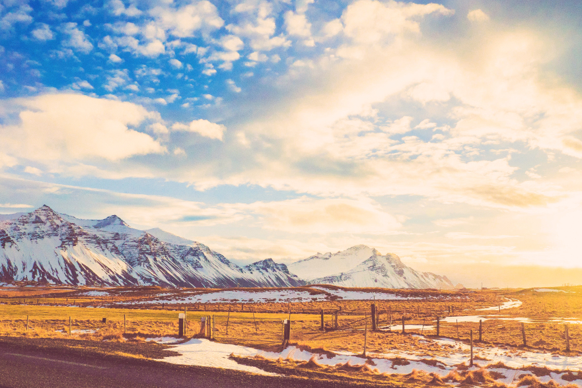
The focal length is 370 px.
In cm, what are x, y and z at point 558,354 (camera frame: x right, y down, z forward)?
(1940, 1170, 2682)

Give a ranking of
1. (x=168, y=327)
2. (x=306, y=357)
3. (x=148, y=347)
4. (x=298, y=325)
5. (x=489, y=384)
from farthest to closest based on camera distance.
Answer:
(x=298, y=325)
(x=168, y=327)
(x=306, y=357)
(x=148, y=347)
(x=489, y=384)

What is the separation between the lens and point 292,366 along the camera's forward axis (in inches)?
590

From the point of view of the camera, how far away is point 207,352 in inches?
783

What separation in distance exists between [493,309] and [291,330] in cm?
5647

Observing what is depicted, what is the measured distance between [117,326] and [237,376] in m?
31.2

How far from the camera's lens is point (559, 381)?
18589mm

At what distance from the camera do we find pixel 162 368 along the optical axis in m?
13.2

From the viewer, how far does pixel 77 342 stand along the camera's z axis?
1939 cm

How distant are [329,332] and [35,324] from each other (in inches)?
1242

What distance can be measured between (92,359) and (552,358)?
28.4 metres

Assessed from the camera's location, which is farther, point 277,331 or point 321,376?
point 277,331

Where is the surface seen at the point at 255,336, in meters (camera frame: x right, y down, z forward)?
(-3.48, 14.18, 36.34)

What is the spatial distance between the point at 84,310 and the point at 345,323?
47867mm

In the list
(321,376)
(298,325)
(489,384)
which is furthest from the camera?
(298,325)

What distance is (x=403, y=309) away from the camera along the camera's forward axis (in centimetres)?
7422

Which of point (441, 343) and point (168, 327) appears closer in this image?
point (441, 343)

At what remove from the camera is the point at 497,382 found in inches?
609

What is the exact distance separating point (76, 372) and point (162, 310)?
211ft

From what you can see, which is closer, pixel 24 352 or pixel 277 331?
pixel 24 352

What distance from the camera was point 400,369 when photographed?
21376 mm

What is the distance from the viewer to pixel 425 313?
218 ft

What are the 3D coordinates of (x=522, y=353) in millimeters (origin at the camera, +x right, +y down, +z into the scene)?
(17129, 11903, 27384)
